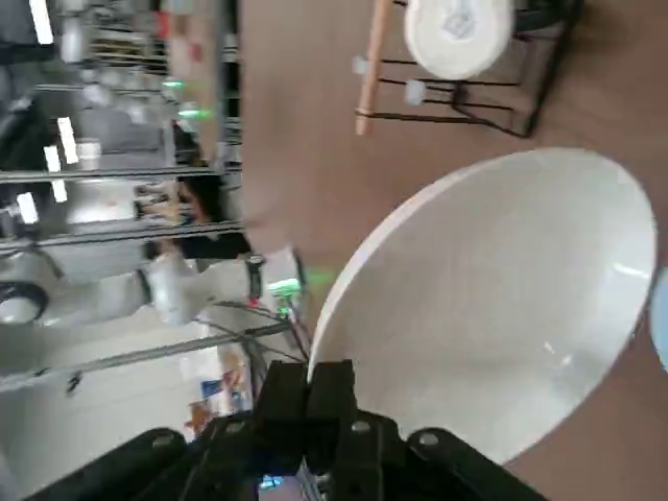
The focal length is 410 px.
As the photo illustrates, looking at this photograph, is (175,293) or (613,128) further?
(175,293)

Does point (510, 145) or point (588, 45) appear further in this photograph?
point (510, 145)

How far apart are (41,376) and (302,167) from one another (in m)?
1.556

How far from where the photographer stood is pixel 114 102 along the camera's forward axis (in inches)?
98.83

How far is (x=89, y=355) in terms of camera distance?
203.65 inches

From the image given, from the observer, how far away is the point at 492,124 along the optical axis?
0.477 m

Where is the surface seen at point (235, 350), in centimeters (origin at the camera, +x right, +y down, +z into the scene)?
(-53.1, 49.7, 210.1)

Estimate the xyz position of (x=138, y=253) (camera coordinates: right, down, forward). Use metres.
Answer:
(-2.321, -0.020, 4.688)

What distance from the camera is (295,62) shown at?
1.035 meters

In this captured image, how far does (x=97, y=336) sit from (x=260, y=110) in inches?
203.99

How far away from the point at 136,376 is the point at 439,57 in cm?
542.4

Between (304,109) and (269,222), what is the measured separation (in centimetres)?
49.9

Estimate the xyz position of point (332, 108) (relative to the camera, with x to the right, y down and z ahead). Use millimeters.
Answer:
(-10, -319, 876)

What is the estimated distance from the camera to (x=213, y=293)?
108.7 cm

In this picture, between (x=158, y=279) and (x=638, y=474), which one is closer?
(x=638, y=474)

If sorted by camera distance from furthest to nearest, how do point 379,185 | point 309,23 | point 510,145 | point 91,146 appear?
1. point 91,146
2. point 309,23
3. point 379,185
4. point 510,145

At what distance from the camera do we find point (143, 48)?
6618 mm

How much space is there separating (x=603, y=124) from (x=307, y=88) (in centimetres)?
75.0

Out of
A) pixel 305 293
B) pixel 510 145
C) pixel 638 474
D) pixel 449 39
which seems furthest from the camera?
pixel 305 293

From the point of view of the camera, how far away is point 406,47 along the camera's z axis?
0.618m

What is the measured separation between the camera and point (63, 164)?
21.391 feet

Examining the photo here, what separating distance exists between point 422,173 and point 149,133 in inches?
256.28

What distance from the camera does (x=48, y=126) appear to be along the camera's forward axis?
629.1 centimetres
